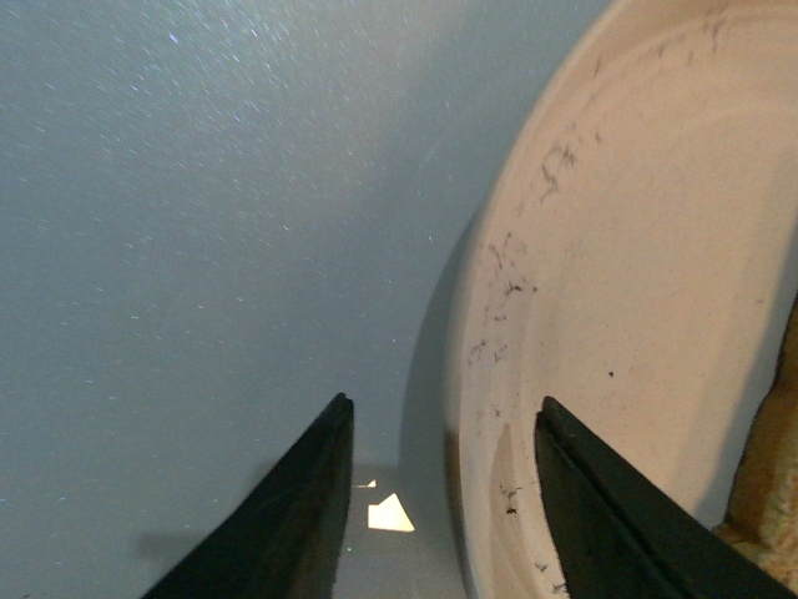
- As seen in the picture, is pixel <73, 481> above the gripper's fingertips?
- No
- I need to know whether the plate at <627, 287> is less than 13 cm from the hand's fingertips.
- Yes
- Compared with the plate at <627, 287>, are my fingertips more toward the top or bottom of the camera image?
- Bottom
